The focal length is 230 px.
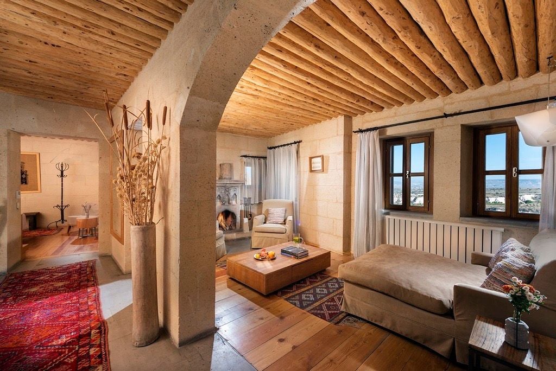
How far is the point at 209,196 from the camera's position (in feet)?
6.18

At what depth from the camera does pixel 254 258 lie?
3.09 metres

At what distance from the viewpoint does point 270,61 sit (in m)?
2.28

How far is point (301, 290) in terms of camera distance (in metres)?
2.77

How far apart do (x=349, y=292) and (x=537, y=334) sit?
4.07 feet

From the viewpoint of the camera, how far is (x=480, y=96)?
2.89m

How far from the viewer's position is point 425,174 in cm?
354

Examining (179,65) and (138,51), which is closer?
(179,65)

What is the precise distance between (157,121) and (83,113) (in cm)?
270

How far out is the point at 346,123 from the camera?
4.16m

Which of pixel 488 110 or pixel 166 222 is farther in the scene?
pixel 488 110

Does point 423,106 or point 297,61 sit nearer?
point 297,61

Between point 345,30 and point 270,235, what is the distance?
133 inches

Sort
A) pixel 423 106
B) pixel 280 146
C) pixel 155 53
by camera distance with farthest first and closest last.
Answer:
pixel 280 146 > pixel 423 106 > pixel 155 53

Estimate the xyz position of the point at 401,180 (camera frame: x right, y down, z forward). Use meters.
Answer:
(2.04, -0.08, 3.84)

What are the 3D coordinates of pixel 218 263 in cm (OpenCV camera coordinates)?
(-95, 124, 366)

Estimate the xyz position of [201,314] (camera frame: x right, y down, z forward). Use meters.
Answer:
(-0.62, 1.05, 1.88)

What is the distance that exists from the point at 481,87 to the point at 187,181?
3611 mm

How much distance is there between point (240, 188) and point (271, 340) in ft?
12.9

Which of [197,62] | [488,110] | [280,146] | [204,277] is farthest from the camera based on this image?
[280,146]

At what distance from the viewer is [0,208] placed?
321 centimetres

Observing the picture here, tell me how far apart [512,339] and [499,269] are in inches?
24.2

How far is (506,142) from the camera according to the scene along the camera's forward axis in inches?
115
